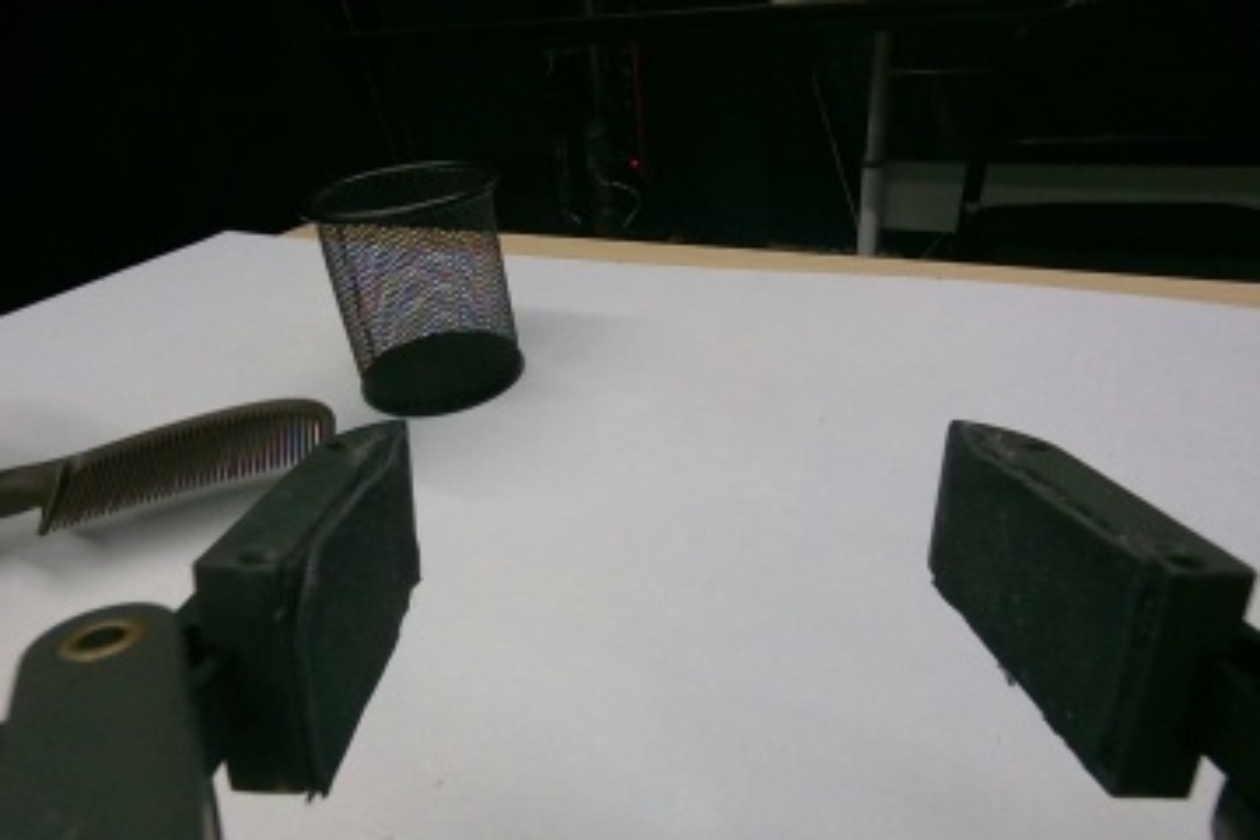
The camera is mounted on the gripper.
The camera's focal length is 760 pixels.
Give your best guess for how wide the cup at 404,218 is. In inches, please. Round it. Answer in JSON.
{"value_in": 3}
